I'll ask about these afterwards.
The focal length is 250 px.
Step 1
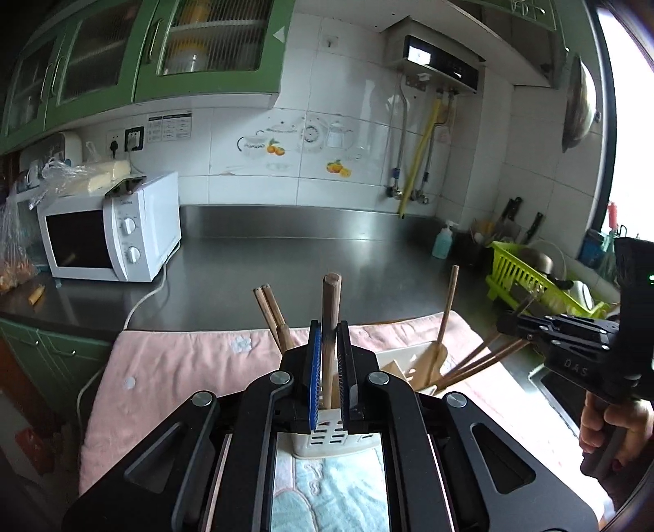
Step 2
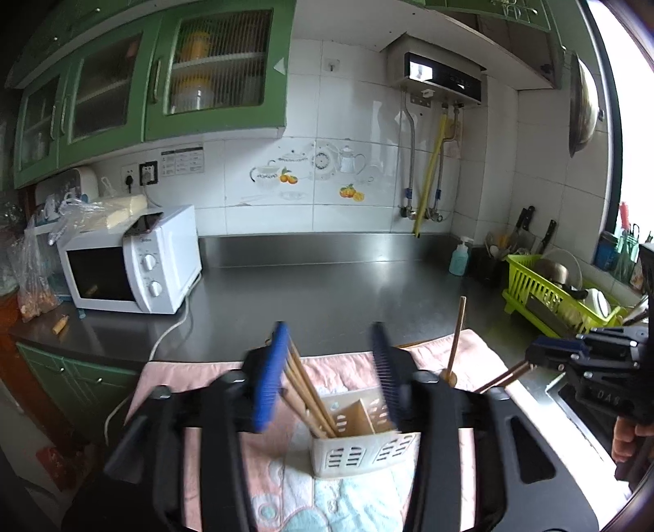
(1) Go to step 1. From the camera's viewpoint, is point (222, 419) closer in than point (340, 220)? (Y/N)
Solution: Y
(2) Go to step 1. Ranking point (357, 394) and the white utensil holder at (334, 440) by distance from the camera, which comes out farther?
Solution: The white utensil holder at (334, 440)
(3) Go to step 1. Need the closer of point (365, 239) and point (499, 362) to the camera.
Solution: Point (499, 362)
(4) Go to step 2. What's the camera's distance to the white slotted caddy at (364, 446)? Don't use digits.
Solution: Two hundred eighteen millimetres
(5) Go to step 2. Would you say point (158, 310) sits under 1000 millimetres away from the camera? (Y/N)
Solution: Y
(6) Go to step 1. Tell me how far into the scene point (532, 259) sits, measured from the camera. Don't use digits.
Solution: Six hundred eighteen millimetres
